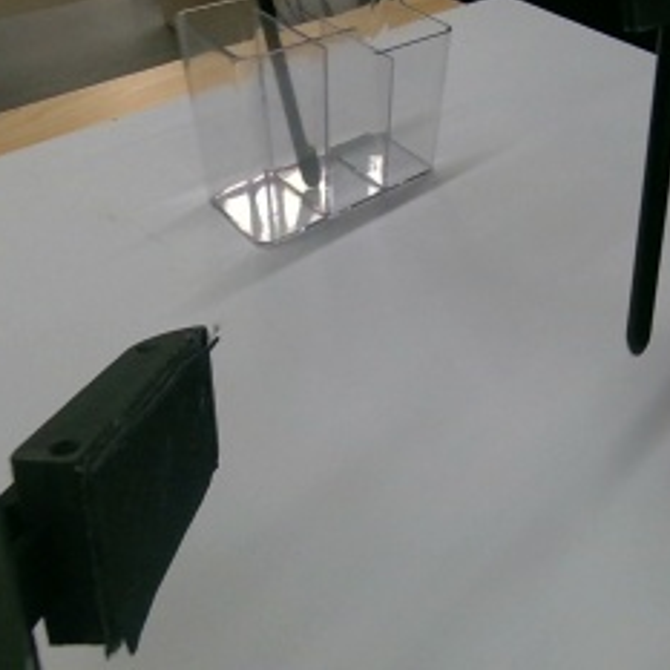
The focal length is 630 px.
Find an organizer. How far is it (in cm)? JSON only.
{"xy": [381, 90], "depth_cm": 31.4}
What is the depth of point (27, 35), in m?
1.87
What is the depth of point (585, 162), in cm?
39.9
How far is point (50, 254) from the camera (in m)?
0.32
